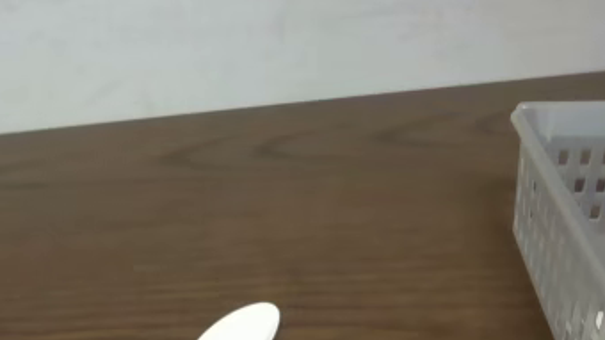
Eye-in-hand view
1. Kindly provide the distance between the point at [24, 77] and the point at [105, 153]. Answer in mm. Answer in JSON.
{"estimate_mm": 124}
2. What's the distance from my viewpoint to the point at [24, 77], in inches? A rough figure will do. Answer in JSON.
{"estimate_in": 22}
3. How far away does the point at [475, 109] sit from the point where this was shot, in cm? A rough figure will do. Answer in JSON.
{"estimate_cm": 59}
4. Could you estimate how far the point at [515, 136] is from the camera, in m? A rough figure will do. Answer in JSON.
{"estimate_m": 0.54}
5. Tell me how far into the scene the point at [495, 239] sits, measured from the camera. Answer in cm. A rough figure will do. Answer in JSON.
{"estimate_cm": 41}
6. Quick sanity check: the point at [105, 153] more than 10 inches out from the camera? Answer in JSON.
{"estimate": true}
